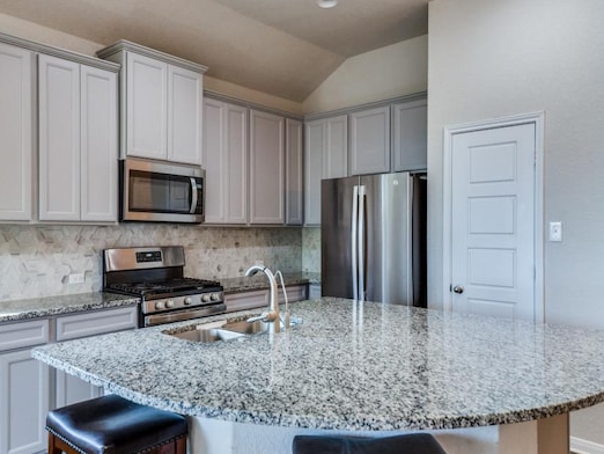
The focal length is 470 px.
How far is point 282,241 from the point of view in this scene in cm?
501

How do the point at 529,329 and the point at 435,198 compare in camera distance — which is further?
the point at 435,198

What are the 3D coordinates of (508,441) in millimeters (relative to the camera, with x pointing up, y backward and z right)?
(-625, -1411, 601)

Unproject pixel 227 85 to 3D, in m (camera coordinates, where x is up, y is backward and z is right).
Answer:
(1.35, -4.45, -0.71)

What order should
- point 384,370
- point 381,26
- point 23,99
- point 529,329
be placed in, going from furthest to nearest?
point 381,26
point 23,99
point 529,329
point 384,370

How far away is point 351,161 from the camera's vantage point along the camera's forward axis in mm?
4407

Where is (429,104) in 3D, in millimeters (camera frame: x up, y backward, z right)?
(906, -3530, 945)

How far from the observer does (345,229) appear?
3.82 m

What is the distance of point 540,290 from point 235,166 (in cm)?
256

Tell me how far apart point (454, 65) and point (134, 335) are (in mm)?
2813

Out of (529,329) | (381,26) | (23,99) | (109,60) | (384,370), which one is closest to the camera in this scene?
(384,370)

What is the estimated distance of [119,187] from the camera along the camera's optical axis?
126 inches

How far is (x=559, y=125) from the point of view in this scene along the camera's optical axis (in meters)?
2.92

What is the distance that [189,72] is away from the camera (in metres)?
3.60

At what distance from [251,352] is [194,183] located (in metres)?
2.24

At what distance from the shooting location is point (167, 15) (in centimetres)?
340

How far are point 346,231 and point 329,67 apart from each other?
1.92 m

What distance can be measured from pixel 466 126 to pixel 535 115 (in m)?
0.44

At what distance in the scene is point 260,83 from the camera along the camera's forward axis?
4641 millimetres

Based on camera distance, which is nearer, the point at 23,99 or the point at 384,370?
the point at 384,370

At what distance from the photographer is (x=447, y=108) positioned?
11.2ft

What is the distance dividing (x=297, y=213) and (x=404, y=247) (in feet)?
4.98

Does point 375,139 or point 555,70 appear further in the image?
point 375,139
